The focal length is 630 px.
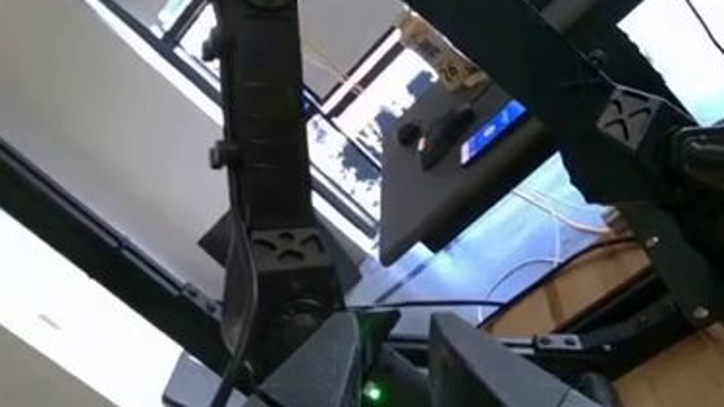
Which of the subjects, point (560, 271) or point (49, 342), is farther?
point (49, 342)

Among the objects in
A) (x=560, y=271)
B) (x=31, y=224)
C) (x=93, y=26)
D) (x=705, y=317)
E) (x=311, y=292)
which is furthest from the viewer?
(x=93, y=26)

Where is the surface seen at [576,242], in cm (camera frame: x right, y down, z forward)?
(23.3, 4.3, 68.9)

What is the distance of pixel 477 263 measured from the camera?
837mm

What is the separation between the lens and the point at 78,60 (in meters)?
3.40

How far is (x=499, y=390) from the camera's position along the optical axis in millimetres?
74

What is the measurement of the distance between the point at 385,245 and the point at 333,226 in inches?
110.30

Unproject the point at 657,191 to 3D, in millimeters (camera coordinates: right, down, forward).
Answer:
(199, -7, 430)

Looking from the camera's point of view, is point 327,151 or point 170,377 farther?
point 327,151

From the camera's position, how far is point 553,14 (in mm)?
815

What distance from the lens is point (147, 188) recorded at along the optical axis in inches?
145.01

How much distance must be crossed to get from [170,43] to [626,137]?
3.50 metres

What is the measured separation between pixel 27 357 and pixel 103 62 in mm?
1680

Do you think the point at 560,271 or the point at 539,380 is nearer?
the point at 539,380

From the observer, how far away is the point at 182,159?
3642 mm

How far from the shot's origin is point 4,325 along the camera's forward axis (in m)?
2.45

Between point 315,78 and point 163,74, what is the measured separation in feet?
2.80

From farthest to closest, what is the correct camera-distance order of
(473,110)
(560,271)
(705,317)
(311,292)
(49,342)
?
(49,342)
(473,110)
(560,271)
(705,317)
(311,292)

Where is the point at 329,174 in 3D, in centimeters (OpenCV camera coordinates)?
(-19.3, -16.5, 363.7)

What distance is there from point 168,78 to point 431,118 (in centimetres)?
265.7

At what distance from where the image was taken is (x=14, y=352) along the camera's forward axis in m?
2.50

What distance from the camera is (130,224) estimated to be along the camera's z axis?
147.88 inches
